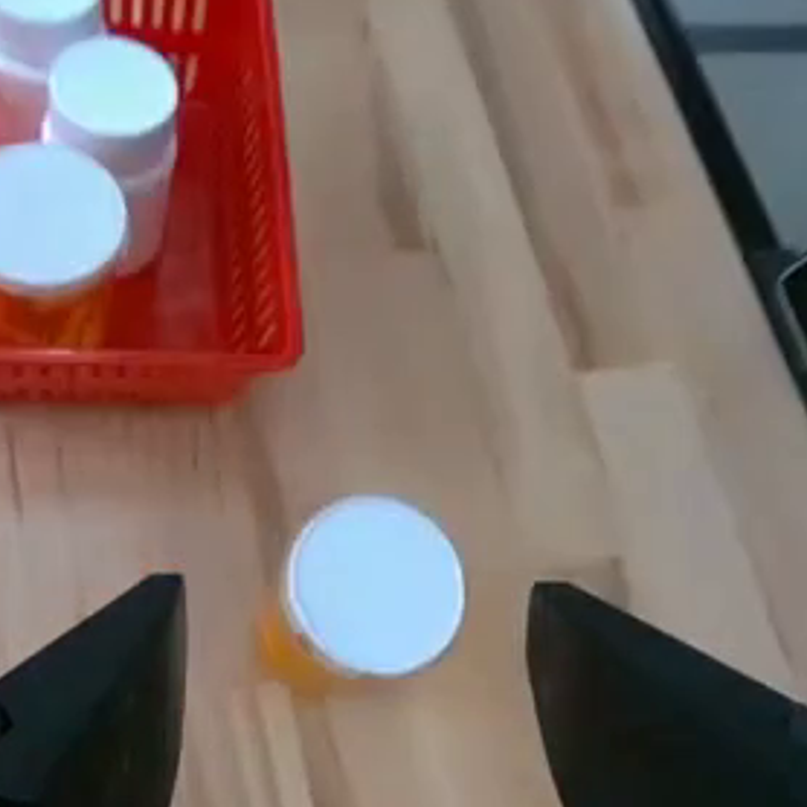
Input: Please determine how far apart the white cap at pixel (373, 564) and the red basket at pixel (204, 317) are. (Unit: cm)
Output: roughly 12.4 cm
Input: How wide do my fingers need to spread to hold the white cap at pixel (373, 564)? (Unit: cm)
Output: roughly 4.5 cm
Input: Tell me the distance between the camera and the red basket at pixel (204, 317). (Unit: cm)
Output: roughly 32.0 cm
